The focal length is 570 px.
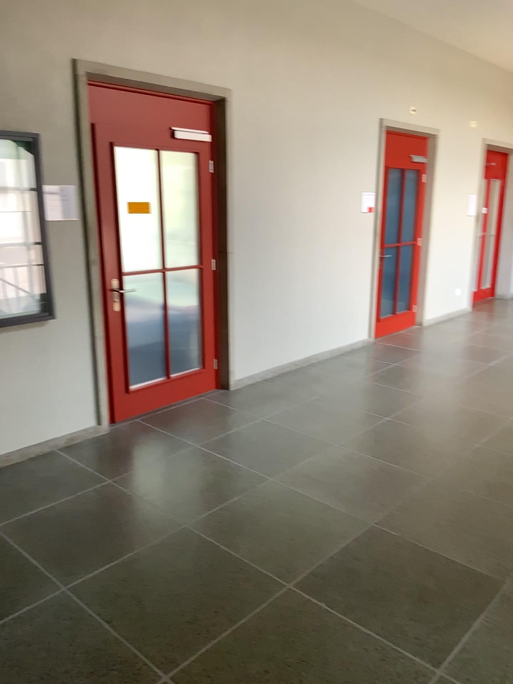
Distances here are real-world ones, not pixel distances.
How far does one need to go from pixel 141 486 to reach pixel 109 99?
252 cm

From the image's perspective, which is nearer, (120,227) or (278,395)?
(120,227)

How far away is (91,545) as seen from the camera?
2732mm

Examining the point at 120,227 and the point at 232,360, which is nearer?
the point at 120,227

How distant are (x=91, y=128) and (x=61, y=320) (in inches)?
49.9

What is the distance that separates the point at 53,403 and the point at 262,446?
142 centimetres

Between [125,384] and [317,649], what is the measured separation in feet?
8.59

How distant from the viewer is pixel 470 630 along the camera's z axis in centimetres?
220

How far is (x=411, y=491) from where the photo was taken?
3266mm

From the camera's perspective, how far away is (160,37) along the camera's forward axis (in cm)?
394

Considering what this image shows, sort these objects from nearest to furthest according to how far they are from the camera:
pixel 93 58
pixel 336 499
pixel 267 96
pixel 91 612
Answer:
pixel 91 612 → pixel 336 499 → pixel 93 58 → pixel 267 96

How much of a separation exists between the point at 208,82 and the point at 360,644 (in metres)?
3.83

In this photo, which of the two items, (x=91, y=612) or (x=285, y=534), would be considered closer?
(x=91, y=612)

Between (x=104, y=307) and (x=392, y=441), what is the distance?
2204 mm

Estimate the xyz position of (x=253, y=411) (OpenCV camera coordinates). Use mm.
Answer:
(-12, 609, 4504)

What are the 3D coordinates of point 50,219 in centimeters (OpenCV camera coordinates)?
(-128, -72, 358)

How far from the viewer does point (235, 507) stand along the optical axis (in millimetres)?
3090

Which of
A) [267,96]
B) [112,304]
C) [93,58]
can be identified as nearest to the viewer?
[93,58]

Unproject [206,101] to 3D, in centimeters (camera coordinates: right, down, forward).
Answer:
(-38, -179, 438)

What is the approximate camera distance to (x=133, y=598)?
237cm

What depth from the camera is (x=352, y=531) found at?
2.87 meters

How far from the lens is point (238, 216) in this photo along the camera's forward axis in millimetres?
4809

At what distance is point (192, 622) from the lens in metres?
2.24
